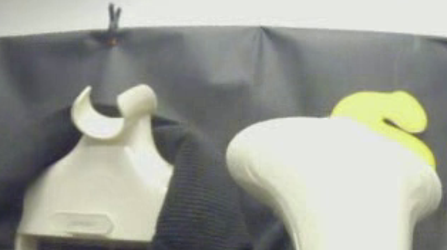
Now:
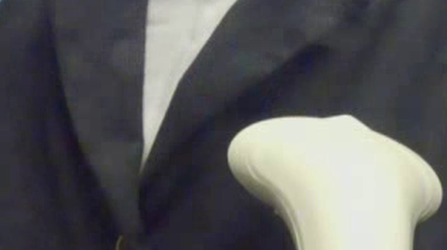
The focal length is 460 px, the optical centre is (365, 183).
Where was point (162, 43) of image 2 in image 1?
out of view
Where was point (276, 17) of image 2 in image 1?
out of view
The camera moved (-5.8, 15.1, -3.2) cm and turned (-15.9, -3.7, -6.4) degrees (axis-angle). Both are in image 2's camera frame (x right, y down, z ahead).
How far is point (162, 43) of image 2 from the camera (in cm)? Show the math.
Match in image 1: out of view, so can't triangulate
Depth ≈ 27.1 cm
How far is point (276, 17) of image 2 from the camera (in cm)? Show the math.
Match in image 1: out of view, so can't triangulate
Depth ≈ 27.2 cm
